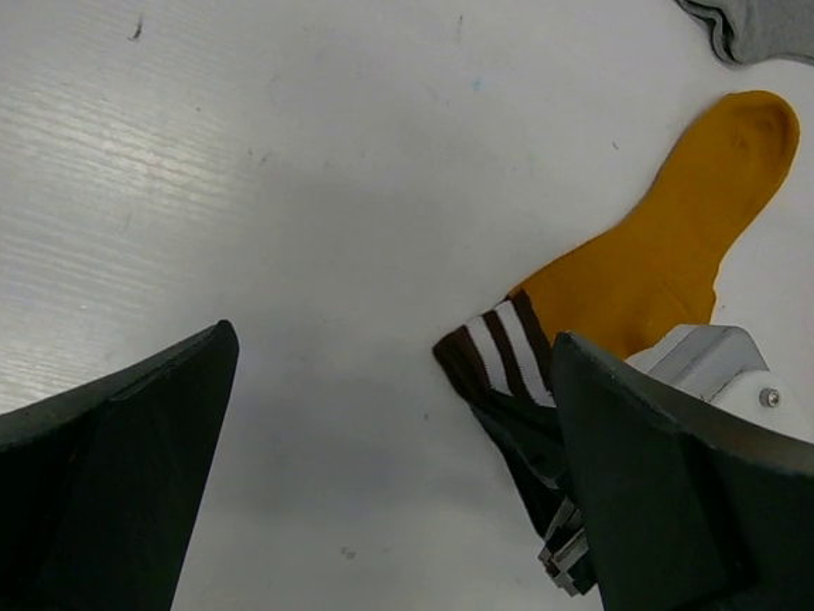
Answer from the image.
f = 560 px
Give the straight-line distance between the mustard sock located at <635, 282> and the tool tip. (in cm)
about 25.8 cm

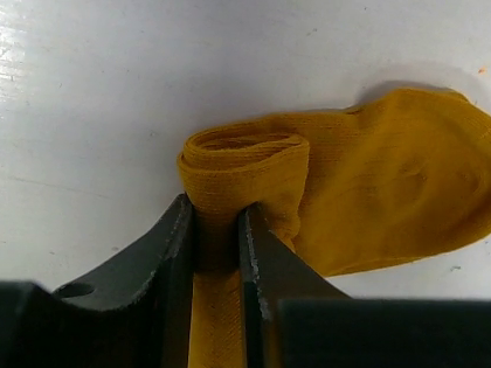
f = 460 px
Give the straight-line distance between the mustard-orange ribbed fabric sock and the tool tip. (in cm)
about 8.5 cm

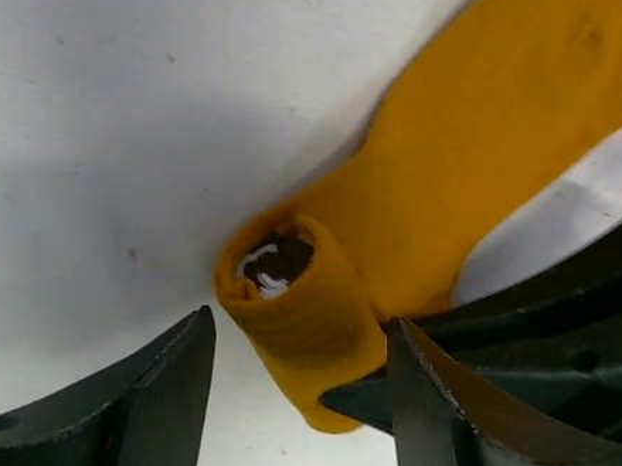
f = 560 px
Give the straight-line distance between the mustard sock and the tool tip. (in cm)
about 13.2 cm

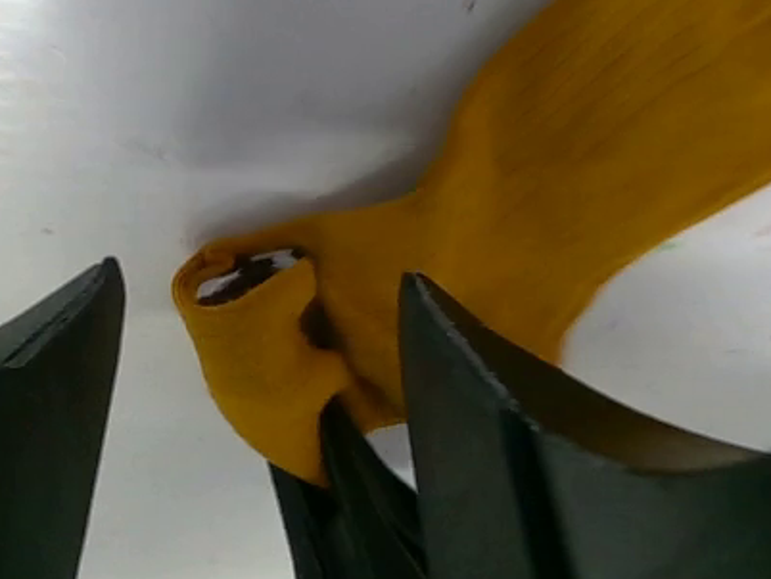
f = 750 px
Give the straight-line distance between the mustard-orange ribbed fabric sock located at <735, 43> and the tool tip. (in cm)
about 12.1 cm

